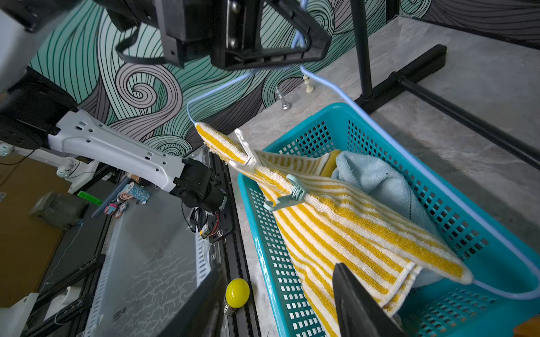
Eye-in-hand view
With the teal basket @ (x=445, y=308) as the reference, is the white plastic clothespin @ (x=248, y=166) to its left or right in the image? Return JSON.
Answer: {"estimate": "left"}
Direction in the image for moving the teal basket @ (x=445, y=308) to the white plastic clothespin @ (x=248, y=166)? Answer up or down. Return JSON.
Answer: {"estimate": "up"}
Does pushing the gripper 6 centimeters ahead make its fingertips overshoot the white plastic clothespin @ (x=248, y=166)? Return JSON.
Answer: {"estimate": false}
